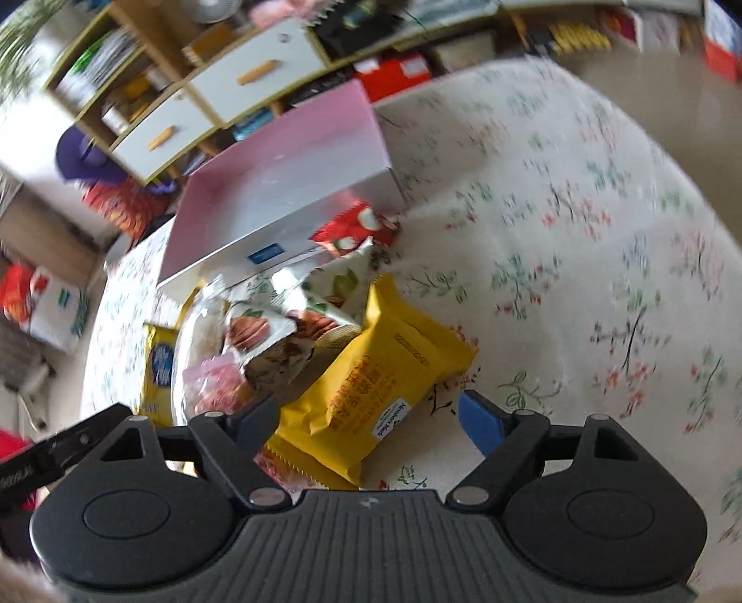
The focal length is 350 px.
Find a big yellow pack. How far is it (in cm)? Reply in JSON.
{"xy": [403, 352], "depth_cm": 17.0}
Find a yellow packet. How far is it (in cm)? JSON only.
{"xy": [153, 405], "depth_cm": 21.9}
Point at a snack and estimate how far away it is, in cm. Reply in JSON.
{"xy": [351, 227], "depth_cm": 21.5}
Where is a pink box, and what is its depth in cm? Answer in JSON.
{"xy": [251, 210], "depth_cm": 35.6}
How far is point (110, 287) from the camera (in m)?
0.477
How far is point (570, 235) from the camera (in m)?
0.201
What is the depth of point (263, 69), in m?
0.764
